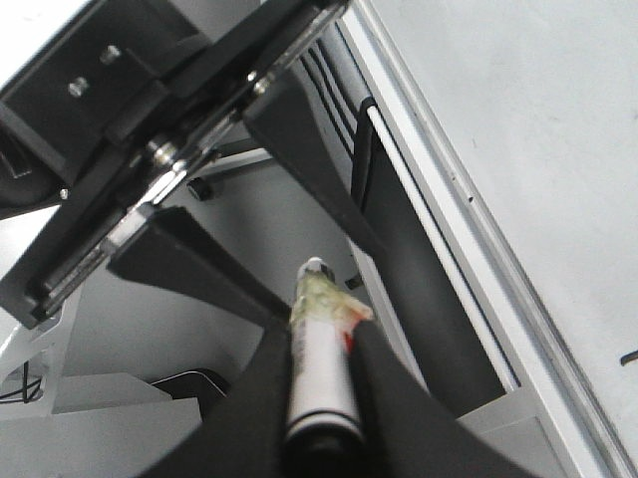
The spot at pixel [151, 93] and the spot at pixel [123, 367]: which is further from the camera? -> The spot at pixel [123, 367]
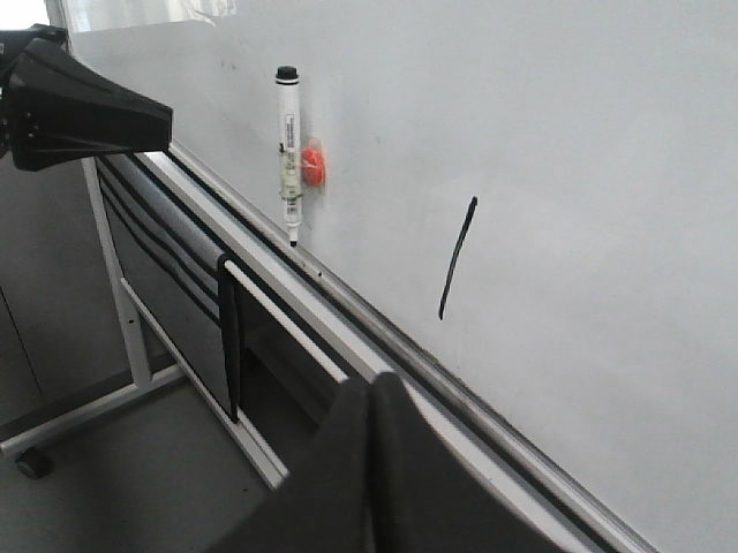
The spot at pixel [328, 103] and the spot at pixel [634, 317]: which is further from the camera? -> The spot at pixel [328, 103]
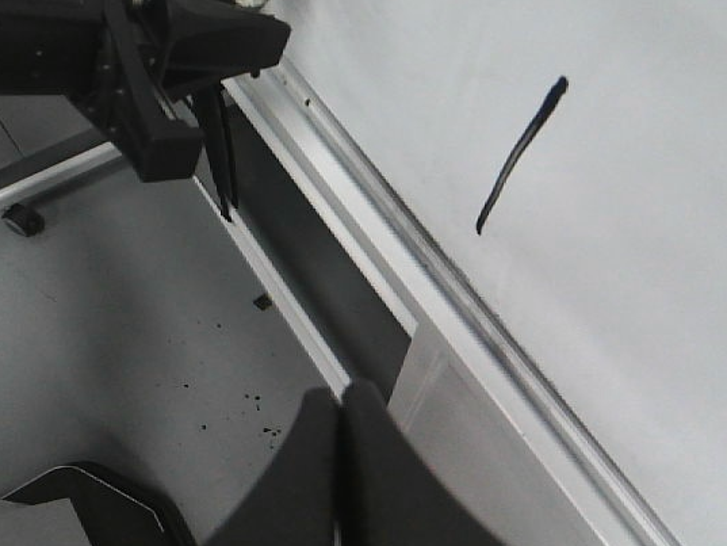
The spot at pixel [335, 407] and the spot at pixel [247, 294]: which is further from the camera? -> The spot at pixel [247, 294]
